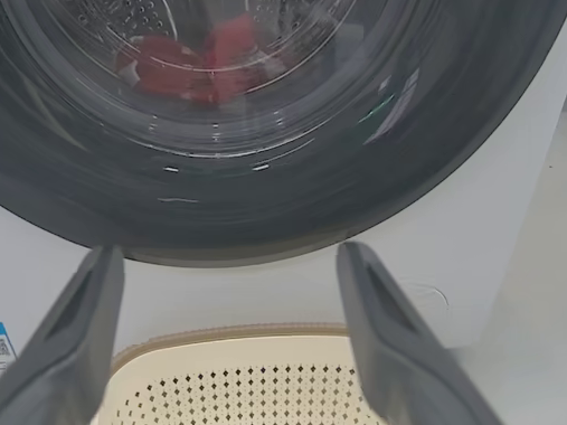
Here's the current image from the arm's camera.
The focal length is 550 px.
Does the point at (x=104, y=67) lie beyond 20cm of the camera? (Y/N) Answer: Y
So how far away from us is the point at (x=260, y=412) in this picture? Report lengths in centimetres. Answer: 53.4cm
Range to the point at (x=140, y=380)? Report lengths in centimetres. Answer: 47.3cm
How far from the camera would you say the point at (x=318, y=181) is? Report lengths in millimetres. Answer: 403mm
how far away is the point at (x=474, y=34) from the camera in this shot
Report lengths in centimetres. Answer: 36.3cm
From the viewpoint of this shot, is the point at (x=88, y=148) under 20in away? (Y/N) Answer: Y
